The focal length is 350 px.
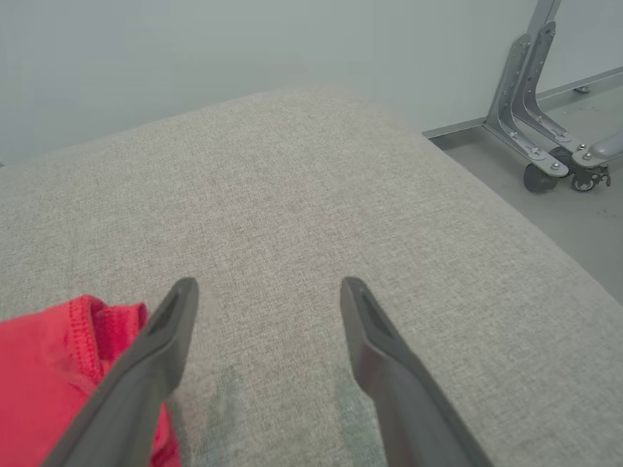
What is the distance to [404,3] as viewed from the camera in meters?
0.566

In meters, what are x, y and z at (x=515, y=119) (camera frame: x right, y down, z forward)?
(0.428, -0.239, 0.816)

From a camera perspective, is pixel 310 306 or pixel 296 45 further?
pixel 296 45

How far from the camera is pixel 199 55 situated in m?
0.508

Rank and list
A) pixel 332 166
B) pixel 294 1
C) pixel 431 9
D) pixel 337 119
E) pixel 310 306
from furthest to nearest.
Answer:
pixel 431 9 → pixel 294 1 → pixel 337 119 → pixel 332 166 → pixel 310 306

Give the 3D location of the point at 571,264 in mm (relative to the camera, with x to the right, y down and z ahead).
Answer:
(133, 16, 197)

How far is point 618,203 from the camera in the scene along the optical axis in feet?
2.378

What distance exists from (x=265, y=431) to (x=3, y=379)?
10.4cm

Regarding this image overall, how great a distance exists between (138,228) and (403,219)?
0.501 ft

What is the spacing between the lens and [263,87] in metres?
0.572

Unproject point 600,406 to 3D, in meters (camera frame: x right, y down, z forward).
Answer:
(0.110, 0.066, 0.142)

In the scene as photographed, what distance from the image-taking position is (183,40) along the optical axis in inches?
19.13

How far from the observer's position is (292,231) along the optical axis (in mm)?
196

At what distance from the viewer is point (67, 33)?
42.7 cm

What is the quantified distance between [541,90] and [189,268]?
0.904 meters

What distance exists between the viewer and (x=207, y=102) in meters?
0.554

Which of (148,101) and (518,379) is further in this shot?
(148,101)

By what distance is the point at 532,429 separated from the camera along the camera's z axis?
0.439 feet

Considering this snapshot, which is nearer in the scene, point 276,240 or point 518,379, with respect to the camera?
point 518,379

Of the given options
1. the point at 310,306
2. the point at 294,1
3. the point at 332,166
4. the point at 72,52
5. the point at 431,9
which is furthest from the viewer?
the point at 431,9

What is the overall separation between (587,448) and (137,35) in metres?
0.583

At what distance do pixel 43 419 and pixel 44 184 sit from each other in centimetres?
18.9
